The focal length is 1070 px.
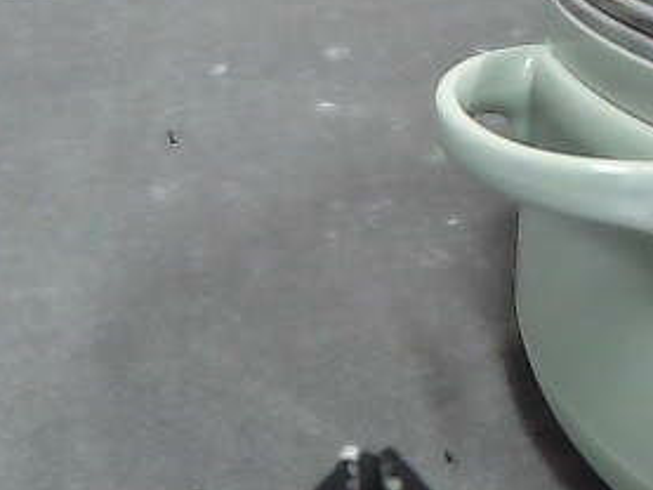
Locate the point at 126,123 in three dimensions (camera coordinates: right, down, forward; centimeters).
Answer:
(-9.7, -5.9, 52.3)

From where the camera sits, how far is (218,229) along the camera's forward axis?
1.397 feet

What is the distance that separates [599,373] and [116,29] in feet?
1.529

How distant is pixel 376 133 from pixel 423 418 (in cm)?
20.6

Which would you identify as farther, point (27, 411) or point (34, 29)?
point (34, 29)

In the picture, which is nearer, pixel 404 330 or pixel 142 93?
pixel 404 330

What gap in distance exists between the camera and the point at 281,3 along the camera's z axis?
66.4 cm

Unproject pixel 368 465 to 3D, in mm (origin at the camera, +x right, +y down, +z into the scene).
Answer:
(5, 26, 125)

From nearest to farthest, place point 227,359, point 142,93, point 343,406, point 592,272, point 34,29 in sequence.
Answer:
1. point 592,272
2. point 343,406
3. point 227,359
4. point 142,93
5. point 34,29

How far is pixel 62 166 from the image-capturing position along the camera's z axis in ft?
1.603

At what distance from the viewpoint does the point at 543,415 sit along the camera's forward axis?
12.37 inches

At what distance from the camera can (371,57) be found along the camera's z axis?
576mm

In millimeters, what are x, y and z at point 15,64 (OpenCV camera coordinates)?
(-171, -100, 603)

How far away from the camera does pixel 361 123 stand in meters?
0.504

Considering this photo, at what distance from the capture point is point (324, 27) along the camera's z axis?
2.038 feet

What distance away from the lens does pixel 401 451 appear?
1.005 ft

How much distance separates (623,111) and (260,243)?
22.0 centimetres

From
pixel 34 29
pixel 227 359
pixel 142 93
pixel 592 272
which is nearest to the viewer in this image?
pixel 592 272

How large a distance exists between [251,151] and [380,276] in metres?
0.125

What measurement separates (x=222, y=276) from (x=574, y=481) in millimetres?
159

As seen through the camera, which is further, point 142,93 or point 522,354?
point 142,93

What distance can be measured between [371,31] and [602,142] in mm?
411

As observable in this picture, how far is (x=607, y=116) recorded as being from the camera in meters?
0.216
